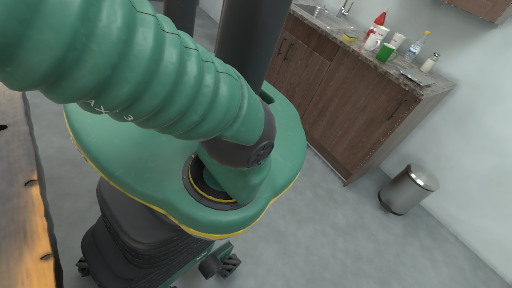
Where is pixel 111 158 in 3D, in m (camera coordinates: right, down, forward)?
(-0.226, 0.023, 0.381)

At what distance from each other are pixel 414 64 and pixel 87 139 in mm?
2077

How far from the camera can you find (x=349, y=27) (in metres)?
2.101

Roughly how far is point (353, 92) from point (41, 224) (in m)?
1.751

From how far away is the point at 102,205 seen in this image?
62.1 cm

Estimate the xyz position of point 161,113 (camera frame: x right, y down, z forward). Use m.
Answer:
(-0.071, -0.023, 0.184)

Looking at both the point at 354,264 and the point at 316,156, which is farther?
the point at 316,156

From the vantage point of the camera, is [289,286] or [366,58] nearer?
[289,286]

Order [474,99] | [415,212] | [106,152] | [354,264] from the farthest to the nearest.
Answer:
[415,212]
[474,99]
[354,264]
[106,152]

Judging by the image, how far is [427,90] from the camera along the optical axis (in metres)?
1.434

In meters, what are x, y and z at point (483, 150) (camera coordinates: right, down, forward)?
(1.587, 0.045, 1.699)

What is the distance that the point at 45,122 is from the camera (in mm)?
1602

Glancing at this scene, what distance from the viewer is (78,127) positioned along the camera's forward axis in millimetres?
406

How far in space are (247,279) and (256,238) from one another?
9.20 inches

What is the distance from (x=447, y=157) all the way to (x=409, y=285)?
39.30 inches

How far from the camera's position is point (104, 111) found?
0.518ft

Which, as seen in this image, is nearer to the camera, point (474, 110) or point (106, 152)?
point (106, 152)

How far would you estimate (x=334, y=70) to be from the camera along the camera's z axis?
5.910 ft

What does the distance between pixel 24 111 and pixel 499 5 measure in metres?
2.165

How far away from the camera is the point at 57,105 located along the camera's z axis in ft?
5.681

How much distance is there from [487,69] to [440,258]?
132.9 cm

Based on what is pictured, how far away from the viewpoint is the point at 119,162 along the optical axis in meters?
0.379

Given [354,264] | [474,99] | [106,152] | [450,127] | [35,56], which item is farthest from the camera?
[450,127]
